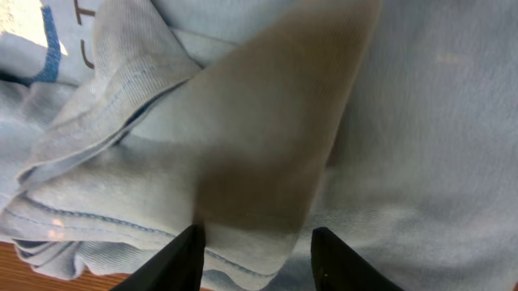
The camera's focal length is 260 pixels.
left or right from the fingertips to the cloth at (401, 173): right
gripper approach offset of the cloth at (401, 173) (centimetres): 2.2
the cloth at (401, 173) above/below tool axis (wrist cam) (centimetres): up: 1.5
